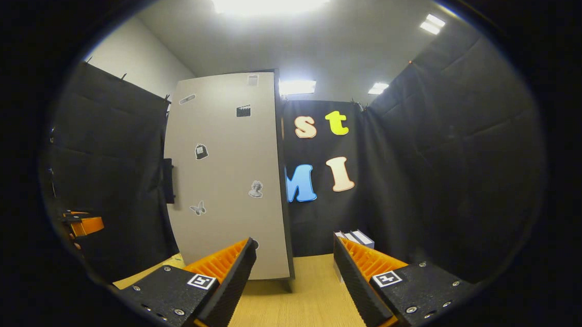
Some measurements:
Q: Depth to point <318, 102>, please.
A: 143.4 cm
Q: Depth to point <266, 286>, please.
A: 45.8 cm
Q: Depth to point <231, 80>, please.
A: 46.0 cm
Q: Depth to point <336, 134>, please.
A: 131.3 cm
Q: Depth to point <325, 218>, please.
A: 107.1 cm
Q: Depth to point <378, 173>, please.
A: 108.3 cm
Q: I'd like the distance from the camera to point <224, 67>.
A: 212.0 cm
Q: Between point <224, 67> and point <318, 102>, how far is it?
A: 188.6 cm
